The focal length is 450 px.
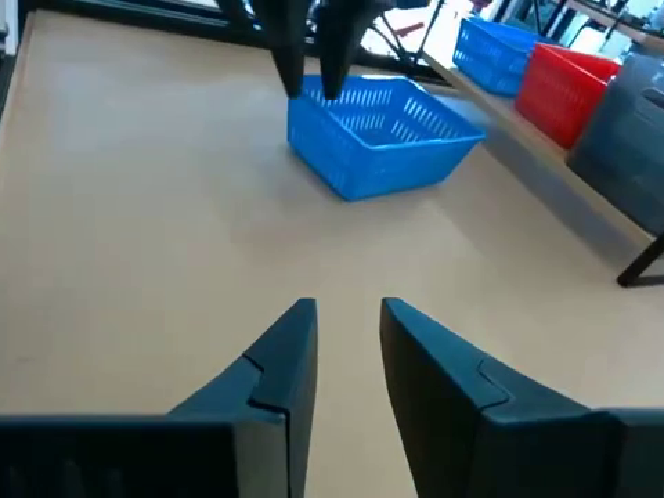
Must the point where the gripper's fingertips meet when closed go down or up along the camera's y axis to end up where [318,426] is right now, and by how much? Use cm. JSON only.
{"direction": "down", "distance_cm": 6.3}

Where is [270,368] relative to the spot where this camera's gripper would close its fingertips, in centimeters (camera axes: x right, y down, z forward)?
(-1.7, 0.0, -3.9)

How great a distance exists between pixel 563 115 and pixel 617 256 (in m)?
0.148

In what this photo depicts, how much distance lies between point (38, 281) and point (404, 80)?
369 millimetres

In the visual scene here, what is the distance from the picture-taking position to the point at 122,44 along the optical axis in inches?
17.46

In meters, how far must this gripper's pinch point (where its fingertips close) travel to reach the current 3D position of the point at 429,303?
0.196

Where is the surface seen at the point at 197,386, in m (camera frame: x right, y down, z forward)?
(-0.061, 0.062, 0.204)

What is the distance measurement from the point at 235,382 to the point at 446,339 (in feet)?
0.131

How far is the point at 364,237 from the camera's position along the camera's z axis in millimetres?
329

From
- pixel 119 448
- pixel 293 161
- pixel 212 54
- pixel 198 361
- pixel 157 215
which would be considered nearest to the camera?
pixel 119 448

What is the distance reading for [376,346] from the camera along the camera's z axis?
256 mm

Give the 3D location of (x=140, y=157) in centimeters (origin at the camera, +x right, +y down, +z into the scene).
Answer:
(-13.7, -6.6, 31.9)

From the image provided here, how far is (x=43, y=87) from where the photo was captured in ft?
1.143

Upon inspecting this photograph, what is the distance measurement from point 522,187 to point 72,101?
42.7 cm

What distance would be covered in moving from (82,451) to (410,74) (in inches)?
26.02

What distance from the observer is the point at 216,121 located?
1.275 feet

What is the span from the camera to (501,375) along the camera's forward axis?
0.232ft

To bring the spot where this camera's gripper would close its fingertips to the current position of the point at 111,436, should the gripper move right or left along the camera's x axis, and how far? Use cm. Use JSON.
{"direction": "left", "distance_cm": 2.4}

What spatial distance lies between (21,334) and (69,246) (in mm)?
59

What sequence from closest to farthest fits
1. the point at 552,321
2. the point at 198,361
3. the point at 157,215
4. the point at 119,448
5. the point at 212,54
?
the point at 119,448 → the point at 198,361 → the point at 157,215 → the point at 552,321 → the point at 212,54

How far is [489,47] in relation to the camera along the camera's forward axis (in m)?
0.526

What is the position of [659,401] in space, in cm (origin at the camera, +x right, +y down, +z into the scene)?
(21.1, 9.9, 29.4)

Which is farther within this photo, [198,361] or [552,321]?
[552,321]

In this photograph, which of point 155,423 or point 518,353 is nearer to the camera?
point 155,423

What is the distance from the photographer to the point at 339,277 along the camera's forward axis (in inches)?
11.37

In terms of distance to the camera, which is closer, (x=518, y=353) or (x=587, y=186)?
(x=518, y=353)

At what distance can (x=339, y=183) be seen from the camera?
1.150 feet
